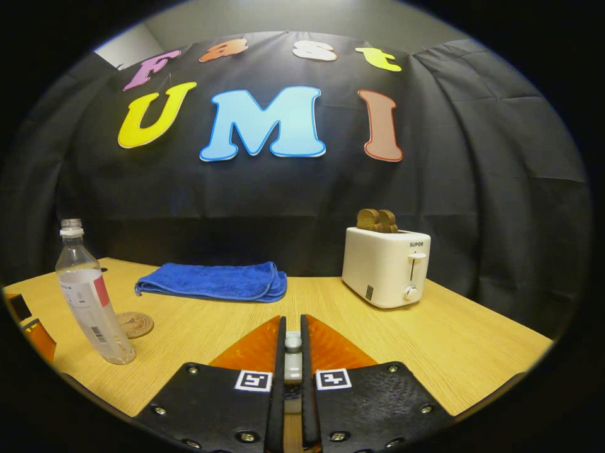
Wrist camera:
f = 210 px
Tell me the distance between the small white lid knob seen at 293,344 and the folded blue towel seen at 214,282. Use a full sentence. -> A straight line from the small white lid knob seen at 293,344 to the folded blue towel seen at 214,282 would be 366 millimeters long.
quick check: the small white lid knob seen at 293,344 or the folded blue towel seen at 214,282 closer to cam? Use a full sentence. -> Of the small white lid knob seen at 293,344 and the folded blue towel seen at 214,282, nearest the camera position is the small white lid knob.
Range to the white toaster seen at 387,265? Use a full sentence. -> From where the picture was taken, the white toaster seen at 387,265 is about 338 millimeters away.
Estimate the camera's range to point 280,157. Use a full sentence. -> From the lens, point 280,157 is about 514 millimeters away.
